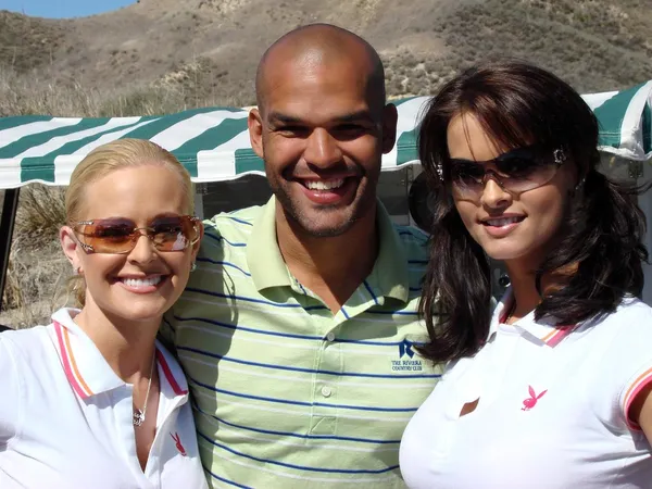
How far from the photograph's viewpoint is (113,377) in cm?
196

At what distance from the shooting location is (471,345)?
217 cm

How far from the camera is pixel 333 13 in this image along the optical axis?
47.2 meters

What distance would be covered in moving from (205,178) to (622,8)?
3645 centimetres

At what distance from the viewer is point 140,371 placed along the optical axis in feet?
6.98

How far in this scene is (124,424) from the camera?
193 centimetres

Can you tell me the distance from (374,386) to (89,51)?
43.4m

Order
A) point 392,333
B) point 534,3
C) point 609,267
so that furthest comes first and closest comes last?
point 534,3 → point 392,333 → point 609,267

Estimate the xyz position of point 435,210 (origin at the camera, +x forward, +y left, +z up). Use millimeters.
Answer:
(2408, -355, 111)

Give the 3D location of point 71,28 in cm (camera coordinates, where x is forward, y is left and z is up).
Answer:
(4409, 1515, 1282)

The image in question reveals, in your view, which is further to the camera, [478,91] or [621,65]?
[621,65]

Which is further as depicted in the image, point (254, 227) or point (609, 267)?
point (254, 227)

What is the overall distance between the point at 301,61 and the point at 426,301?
0.82m

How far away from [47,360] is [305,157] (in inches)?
35.7

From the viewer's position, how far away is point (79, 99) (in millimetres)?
12859

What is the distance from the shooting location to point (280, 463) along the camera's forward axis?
2.22m

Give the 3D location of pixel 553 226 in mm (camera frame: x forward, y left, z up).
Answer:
(1931, -593, 47)

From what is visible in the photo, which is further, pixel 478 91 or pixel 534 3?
pixel 534 3

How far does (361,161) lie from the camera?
87.7 inches

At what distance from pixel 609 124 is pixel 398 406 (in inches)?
94.3

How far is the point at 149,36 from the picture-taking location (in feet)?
148

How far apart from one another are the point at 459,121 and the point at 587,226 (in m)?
0.44

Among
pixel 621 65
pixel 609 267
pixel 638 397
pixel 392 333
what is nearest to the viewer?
pixel 638 397
